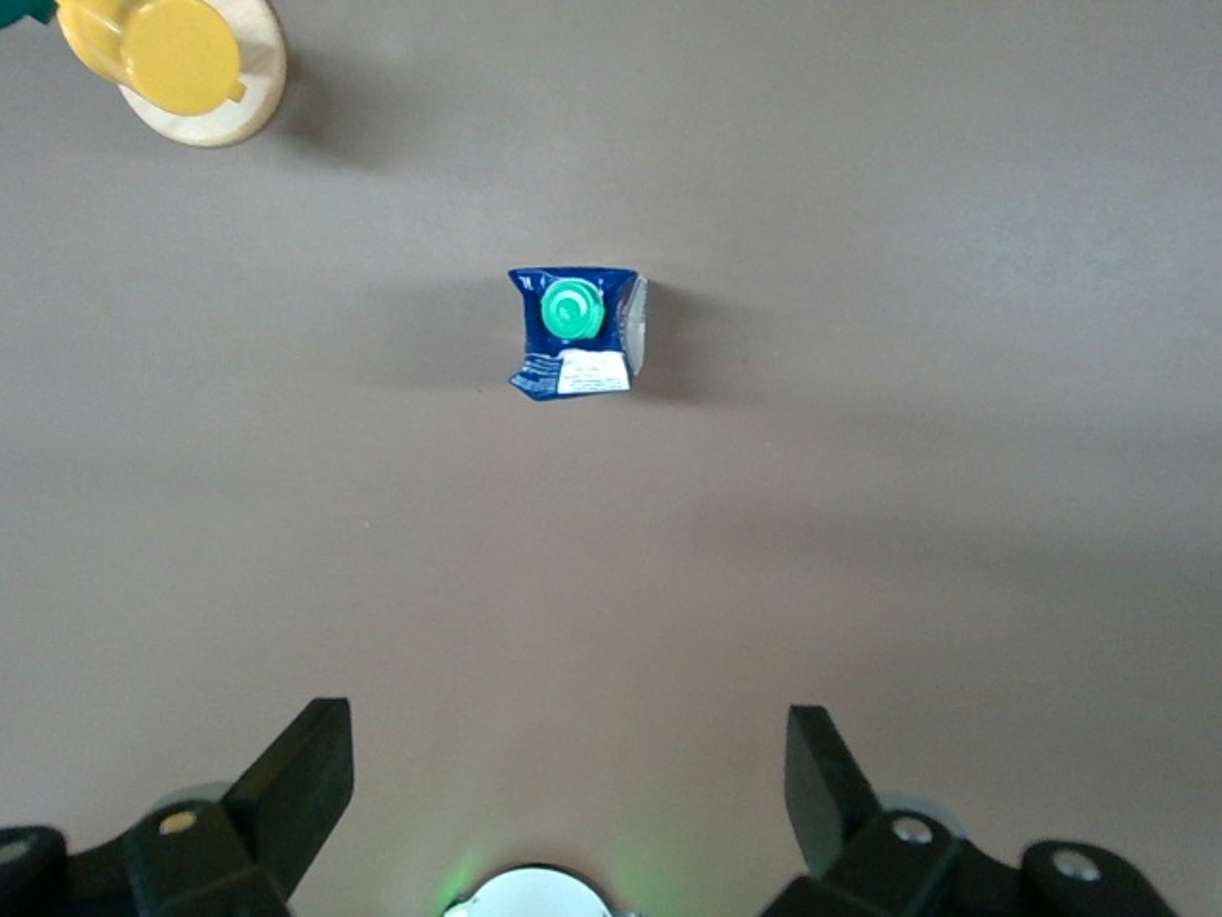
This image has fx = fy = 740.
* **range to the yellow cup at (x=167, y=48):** 414 millimetres.
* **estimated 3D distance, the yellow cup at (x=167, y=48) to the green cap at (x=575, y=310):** 278 millimetres.
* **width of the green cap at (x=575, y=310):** 33 millimetres.
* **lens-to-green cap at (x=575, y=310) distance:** 395 millimetres.
